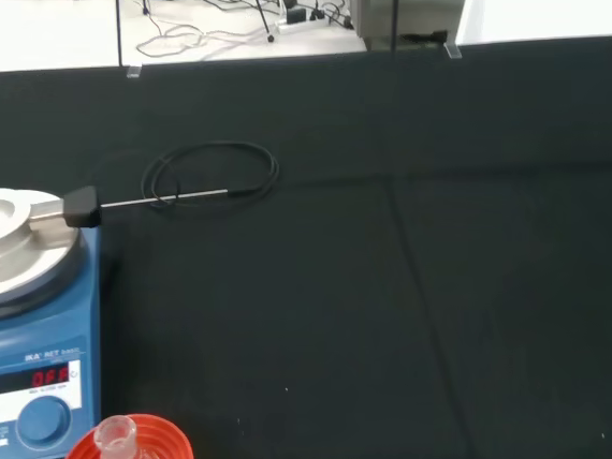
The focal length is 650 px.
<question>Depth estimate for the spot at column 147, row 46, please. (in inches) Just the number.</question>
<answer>99.4</answer>
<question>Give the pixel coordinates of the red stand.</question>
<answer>column 157, row 450</answer>
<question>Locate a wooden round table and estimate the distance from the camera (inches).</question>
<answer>wooden round table not visible</answer>
